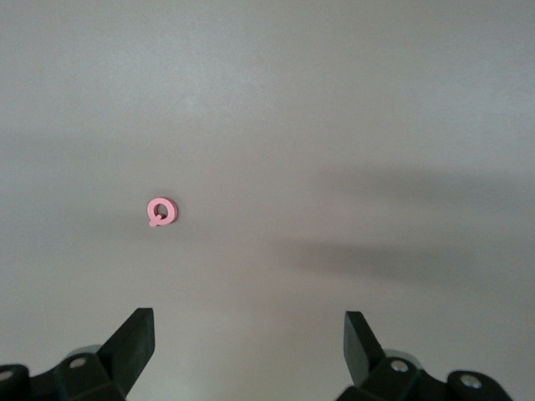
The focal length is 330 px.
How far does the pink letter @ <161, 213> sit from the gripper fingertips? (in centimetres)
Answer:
Around 24.2 centimetres, I'd say.
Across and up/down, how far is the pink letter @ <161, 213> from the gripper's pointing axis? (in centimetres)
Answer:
Move 11.4 centimetres to the left and 3.3 centimetres up.
